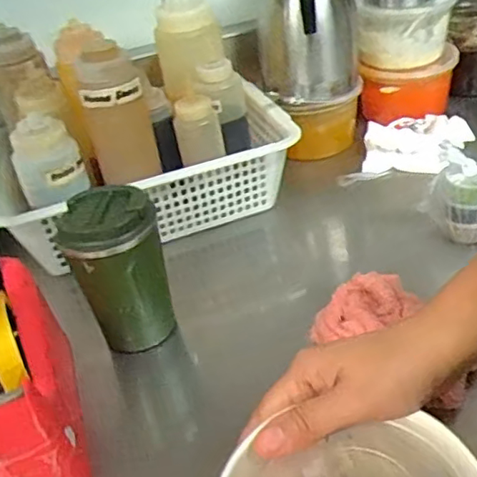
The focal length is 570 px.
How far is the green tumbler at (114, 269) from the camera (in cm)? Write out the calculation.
Opposite edges: (99, 186), (130, 353)
Real size ≈ 15.1 cm
Size in pixels = √((130 - 99)² + (353 - 186)²) = 170 px
Depth = focal length · real size / size in pixels = 570 · 15.1 / 170 = 50.6 cm
